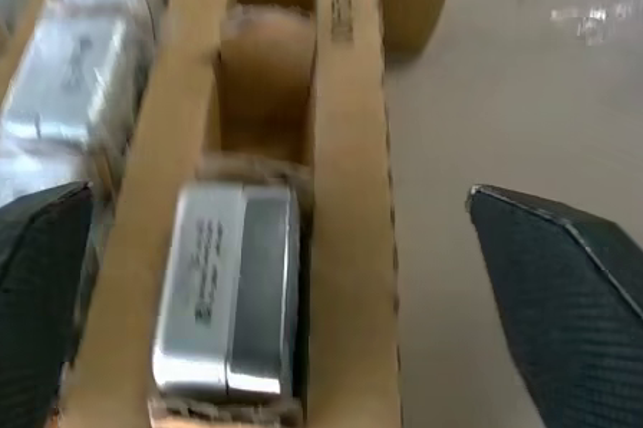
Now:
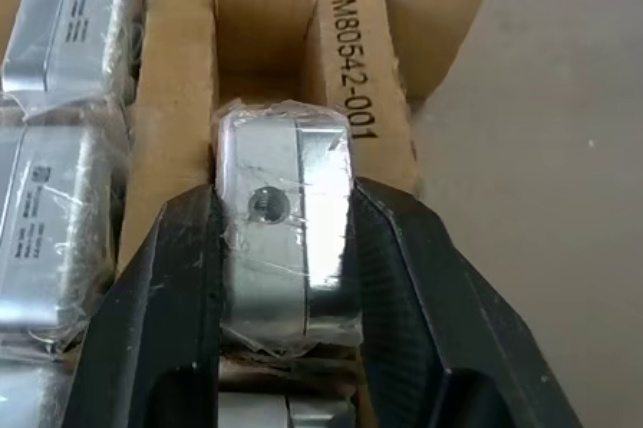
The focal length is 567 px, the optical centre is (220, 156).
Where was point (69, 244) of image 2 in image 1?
[96, 90]
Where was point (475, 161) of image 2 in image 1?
[457, 95]
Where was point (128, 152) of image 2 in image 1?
[151, 46]
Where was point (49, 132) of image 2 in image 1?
[92, 22]
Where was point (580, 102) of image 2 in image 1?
[565, 55]
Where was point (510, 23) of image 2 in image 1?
out of view
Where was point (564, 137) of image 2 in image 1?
[544, 81]
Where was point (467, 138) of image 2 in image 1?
[452, 77]
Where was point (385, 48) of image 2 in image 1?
out of view
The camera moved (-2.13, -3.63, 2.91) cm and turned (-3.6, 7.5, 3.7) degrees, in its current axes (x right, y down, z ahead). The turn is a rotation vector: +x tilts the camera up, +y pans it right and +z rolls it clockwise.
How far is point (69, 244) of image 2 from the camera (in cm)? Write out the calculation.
In image 1: (96, 90)
Lens distortion: small
With the camera's turn undone = (96, 90) rotated by (3.6, -7.5, -3.7) degrees = (8, 61)
Shift in y = 61 - 244 = -183 px
Pixels from centre = 61 - 156 = -95 px
Depth = (focal length × move down - pixels from centre × move ahead) / shift = (567 × (-3.63) - (-95) × 2.91) / (-183) = (-2058.21 - (-276.45)) / (-183) = -1781.76 / (-183) = 9.7 cm
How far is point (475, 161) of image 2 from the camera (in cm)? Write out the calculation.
In image 1: (457, 95)
Lens distortion: small
With the camera's turn undone = (457, 95) rotated by (3.6, -7.5, -3.7) degrees = (370, 50)
Shift in y = 50 - 161 = -111 px
Pixels from centre = 50 - 156 = -106 px
Depth = (focal length × move down - pixels from centre × move ahead) / shift = (567 × (-3.63) - (-106) × 2.91) / (-111) = (-2058.21 - (-308.46)) / (-111) = -1749.75 / (-111) = 15.8 cm
